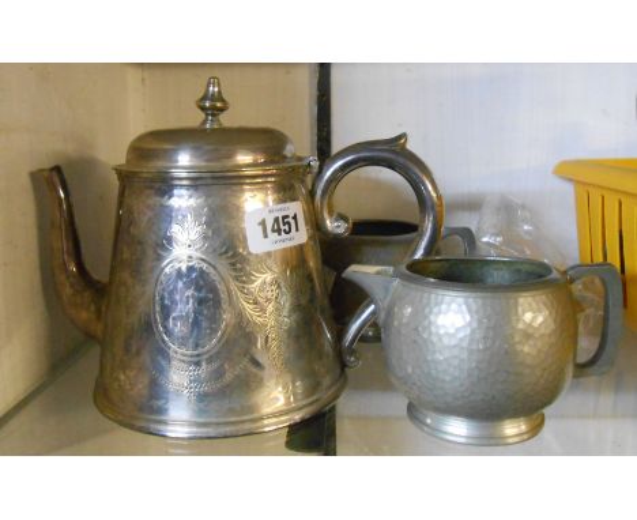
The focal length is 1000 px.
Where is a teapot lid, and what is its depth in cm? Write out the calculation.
Location: (211, 144)
Edge pixels: (128, 147), (309, 159)
Span in pixels = sqrt((309 - 128)^2 + (159 - 147)^2) = 181 px
Real span: about 8.7 cm
Distance = focal length * real span / span in pixels = 1000 * 8.7 / 181 = 48.1 cm
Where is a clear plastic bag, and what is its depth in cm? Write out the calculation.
Location: (535, 244)
Edge pixels: (485, 200), (600, 331)
Span in pixels = sqrt((600 - 485)^2 + (331 - 200)^2) = 174 px
Real span: about 11.3 cm
Distance = focal length * real span / span in pixels = 1000 * 11.3 / 174 = 64.9 cm
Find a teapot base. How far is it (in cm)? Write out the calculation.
Location: (222, 425)
Edge pixels: (102, 414), (339, 395)
Span in pixels = sqrt((339 - 102)^2 + (414 - 395)^2) = 238 px
Real span: about 11.4 cm
Distance = focal length * real span / span in pixels = 1000 * 11.4 / 238 = 47.9 cm
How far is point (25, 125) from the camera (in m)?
0.515
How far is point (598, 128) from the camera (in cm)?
67.4
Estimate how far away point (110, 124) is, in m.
0.631
